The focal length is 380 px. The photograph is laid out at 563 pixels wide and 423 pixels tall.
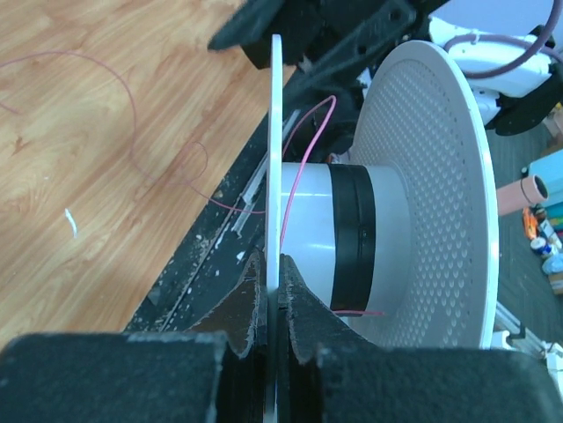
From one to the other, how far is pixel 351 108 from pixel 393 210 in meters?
0.392

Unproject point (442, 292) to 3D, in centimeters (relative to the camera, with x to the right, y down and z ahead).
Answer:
(5.6, 2.8, 13.3)

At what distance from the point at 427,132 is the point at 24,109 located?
442 mm

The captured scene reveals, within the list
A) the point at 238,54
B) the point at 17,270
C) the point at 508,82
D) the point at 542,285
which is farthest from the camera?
the point at 542,285

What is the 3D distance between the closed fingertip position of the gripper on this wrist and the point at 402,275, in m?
0.057

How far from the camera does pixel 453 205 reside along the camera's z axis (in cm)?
12.9

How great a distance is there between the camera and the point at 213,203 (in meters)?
0.523

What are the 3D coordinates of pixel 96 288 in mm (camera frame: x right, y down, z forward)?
(-195, 81, 396)

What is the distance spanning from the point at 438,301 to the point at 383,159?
3.30 inches

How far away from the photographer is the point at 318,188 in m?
0.169

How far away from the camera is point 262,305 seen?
0.307 ft

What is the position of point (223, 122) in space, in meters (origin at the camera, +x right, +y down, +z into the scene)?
(-0.087, -0.134, 0.576)

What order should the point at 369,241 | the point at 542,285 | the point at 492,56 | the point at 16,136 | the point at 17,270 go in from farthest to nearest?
the point at 542,285 > the point at 492,56 > the point at 16,136 > the point at 17,270 > the point at 369,241

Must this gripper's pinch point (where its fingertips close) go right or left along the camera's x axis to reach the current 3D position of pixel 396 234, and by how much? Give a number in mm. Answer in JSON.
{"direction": "right", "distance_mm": 52}

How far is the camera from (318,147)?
0.591m

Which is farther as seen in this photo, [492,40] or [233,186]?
[233,186]

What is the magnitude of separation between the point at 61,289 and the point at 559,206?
12.196ft

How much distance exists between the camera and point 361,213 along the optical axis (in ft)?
0.539

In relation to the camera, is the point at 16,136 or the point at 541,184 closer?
the point at 16,136

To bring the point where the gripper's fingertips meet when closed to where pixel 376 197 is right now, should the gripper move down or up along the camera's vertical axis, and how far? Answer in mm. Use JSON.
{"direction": "up", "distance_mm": 25}

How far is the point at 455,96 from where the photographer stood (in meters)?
0.130

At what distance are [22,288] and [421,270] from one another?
0.372m

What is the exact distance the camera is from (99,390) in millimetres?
30

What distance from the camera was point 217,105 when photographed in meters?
0.581

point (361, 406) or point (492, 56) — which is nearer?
point (361, 406)

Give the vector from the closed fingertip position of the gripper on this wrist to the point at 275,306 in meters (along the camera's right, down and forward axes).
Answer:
(0.002, 0.005, -0.053)

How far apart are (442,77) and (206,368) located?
0.142 metres
